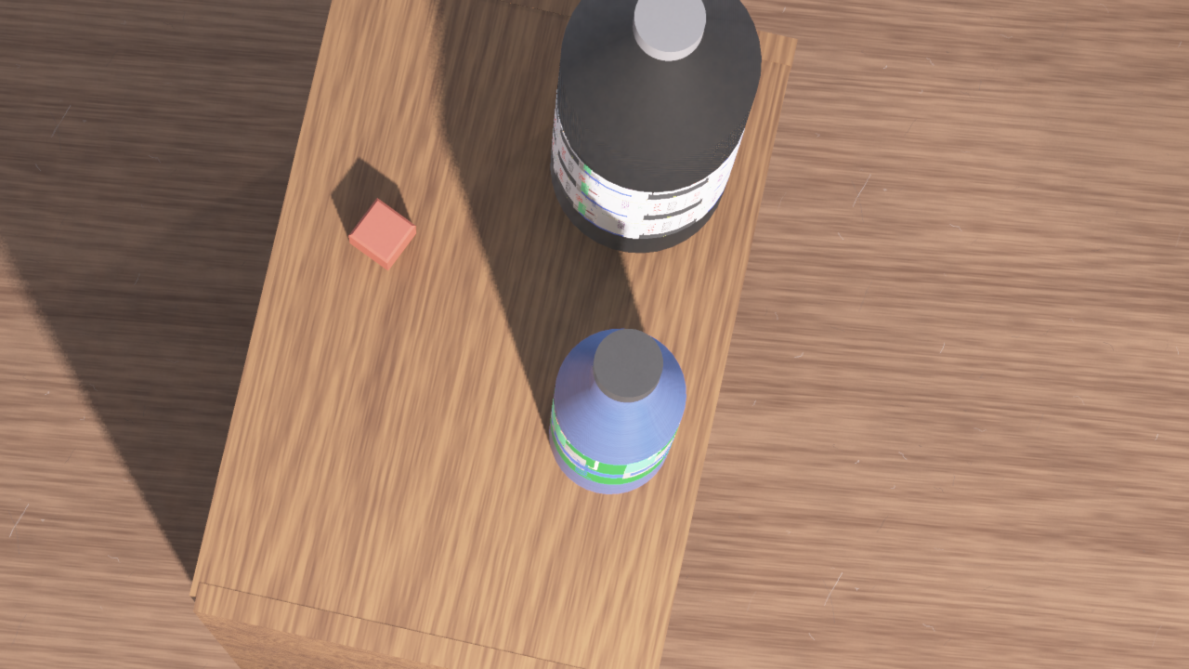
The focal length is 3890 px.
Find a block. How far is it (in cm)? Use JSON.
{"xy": [382, 234], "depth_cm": 189.7}
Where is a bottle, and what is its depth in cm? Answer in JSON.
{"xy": [616, 410], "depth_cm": 171.9}
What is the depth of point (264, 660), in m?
2.144
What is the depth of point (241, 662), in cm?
220.7
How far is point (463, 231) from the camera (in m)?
1.922
